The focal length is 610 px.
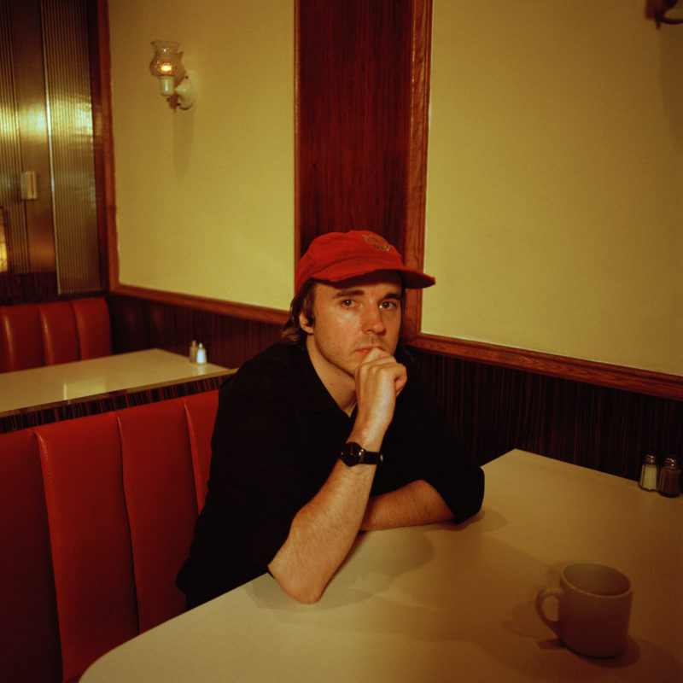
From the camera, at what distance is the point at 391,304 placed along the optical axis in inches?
56.2

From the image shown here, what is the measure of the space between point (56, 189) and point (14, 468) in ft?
8.67

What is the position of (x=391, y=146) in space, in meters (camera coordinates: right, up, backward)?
(0.17, 0.65, -2.03)

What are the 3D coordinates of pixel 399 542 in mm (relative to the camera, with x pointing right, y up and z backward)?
(113, -394, -1188)

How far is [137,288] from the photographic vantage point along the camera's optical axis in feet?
11.2

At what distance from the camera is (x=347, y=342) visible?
53.9 inches

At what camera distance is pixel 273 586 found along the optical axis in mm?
1025

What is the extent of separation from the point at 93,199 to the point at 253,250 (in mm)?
1432

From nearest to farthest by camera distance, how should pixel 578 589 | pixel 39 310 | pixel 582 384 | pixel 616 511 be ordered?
pixel 578 589 < pixel 616 511 < pixel 582 384 < pixel 39 310

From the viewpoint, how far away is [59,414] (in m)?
1.29

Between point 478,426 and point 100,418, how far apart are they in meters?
1.11

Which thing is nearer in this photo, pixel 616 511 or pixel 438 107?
pixel 616 511

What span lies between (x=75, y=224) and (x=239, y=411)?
108 inches

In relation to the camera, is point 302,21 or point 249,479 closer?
point 249,479

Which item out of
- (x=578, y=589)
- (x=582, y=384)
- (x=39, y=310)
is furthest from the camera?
(x=39, y=310)

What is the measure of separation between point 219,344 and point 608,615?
7.51 feet

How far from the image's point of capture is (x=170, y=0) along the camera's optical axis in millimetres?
2900

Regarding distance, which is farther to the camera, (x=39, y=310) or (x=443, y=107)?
(x=39, y=310)

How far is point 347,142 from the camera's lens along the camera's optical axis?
7.13 feet

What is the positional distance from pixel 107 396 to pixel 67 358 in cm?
206

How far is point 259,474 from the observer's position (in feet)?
3.74

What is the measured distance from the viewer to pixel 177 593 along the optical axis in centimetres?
143

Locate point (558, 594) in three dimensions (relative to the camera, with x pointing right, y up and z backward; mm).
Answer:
(314, -366, -877)
